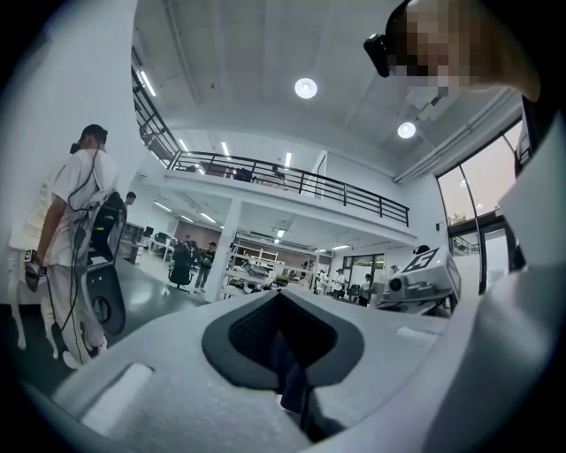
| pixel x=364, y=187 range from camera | 3.9 m |
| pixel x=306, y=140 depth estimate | 3.9 m |
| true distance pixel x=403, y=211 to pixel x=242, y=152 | 7.3 m |
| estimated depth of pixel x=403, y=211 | 3.7 m |
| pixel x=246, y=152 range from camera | 6.0 m |
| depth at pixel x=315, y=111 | 3.6 m |
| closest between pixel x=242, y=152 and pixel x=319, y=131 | pixel x=319, y=131 |
